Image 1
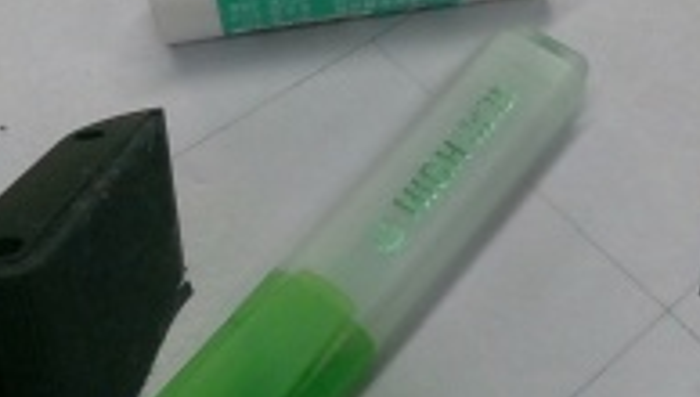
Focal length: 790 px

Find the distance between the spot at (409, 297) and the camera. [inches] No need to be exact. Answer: 6
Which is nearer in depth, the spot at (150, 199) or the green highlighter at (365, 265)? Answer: spot at (150, 199)
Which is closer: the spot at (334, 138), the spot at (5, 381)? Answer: spot at (5, 381)
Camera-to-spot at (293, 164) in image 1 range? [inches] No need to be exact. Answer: 7
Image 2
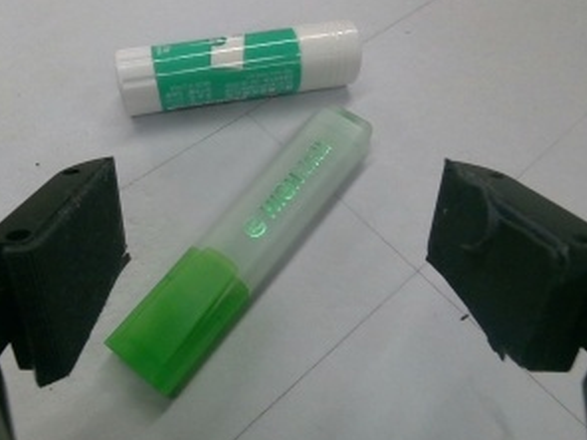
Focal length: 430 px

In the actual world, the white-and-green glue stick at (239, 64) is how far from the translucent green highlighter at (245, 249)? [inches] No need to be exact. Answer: 3
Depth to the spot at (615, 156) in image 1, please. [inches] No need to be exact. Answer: 7
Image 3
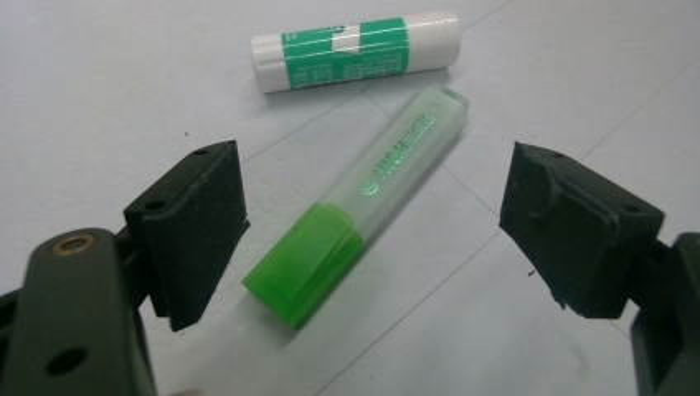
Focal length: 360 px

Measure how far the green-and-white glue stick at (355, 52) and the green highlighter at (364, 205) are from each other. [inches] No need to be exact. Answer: 3
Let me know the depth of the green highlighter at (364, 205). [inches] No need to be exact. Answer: 5
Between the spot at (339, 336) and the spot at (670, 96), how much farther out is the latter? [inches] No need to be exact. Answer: 2
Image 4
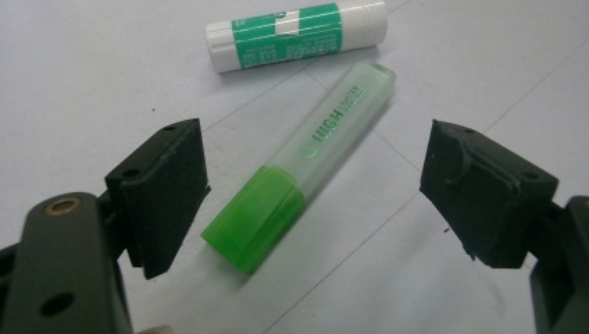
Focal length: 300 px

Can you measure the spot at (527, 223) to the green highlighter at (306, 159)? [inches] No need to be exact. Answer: 3
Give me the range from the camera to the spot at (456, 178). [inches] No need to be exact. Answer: 3
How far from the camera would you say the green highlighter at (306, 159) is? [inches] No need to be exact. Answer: 5
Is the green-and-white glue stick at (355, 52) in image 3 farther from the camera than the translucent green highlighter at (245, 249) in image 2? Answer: yes
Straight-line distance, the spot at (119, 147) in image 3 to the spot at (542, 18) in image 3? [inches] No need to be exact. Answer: 9
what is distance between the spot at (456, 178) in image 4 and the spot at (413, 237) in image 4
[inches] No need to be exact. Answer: 2
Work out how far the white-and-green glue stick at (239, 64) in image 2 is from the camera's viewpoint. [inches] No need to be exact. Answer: 6
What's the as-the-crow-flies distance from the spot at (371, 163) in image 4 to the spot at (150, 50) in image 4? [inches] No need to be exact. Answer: 6
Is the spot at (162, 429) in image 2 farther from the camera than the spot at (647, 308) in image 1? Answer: no
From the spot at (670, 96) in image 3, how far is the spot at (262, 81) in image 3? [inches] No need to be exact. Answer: 8
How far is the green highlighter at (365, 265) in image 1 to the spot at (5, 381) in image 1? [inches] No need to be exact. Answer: 3
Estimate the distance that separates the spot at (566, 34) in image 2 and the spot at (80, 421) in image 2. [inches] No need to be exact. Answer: 10
